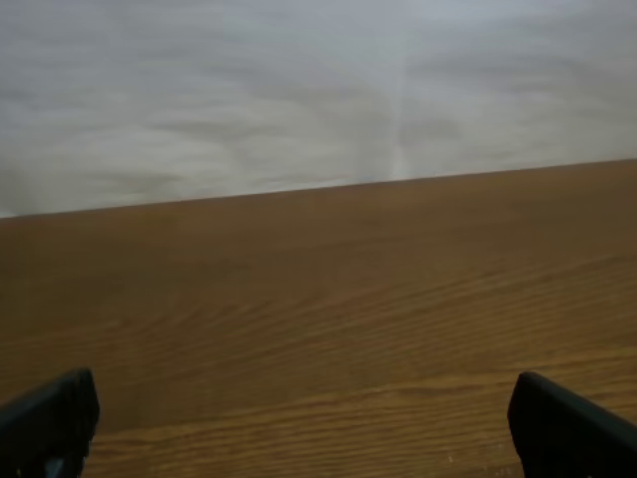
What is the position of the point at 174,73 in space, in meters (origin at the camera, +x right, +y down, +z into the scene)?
(-0.185, -0.212, 0.542)

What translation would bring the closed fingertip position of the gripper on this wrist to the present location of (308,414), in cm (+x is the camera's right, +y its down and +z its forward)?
(-0.3, 8.7, 20.4)

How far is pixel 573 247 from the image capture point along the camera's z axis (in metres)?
0.505

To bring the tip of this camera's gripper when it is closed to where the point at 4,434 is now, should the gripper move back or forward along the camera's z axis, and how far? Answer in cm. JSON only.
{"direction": "back", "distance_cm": 2.7}

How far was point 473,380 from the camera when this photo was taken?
12.94 inches

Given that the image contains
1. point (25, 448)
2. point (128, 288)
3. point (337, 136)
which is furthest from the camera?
point (337, 136)

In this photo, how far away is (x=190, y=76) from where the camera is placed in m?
0.547

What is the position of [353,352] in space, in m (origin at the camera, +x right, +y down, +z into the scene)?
(0.028, 0.093, 0.354)

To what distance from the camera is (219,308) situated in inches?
16.00

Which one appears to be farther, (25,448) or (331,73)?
(331,73)

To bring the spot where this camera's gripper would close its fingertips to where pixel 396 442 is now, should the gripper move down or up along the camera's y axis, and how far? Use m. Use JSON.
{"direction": "down", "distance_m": 0.097}

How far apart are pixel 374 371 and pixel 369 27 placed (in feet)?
1.459

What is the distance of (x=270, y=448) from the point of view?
27.8 centimetres

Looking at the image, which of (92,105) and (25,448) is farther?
(92,105)

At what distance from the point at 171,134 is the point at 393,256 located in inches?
13.36

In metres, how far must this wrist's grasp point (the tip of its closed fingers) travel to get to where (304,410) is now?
0.224

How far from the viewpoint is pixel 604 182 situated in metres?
0.676

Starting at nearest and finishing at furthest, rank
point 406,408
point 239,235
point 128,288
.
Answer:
1. point 406,408
2. point 128,288
3. point 239,235

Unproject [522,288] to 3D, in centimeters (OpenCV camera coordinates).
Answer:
(20.0, 4.9, 43.3)

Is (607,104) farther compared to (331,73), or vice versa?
(607,104)

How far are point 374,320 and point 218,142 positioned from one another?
13.81 inches

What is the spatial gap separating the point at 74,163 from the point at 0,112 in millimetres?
101

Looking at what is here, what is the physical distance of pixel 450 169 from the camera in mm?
697

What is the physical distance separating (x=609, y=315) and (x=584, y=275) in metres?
0.066

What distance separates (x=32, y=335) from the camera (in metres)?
0.371

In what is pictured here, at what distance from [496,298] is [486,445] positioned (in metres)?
0.171

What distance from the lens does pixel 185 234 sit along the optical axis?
53.5 centimetres
